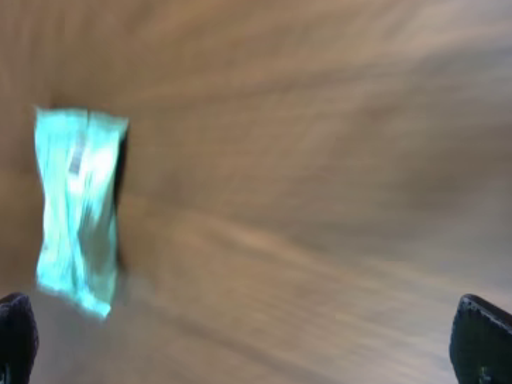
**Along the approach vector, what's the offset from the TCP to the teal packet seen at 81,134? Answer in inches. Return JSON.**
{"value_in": 8.9}

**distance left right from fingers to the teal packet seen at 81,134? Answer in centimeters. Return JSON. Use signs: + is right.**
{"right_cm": -11.5}

